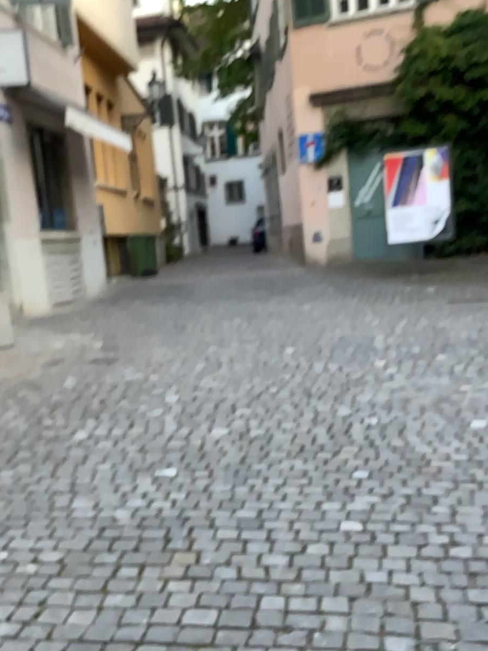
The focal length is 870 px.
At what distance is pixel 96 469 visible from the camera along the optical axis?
4.15 meters

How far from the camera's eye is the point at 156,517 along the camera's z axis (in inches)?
137

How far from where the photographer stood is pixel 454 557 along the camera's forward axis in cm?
303

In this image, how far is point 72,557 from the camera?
123 inches

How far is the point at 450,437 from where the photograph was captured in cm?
445

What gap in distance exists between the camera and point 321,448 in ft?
14.2

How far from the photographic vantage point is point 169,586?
2.88m

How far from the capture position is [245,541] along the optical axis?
10.6 feet

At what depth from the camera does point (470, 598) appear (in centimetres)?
273
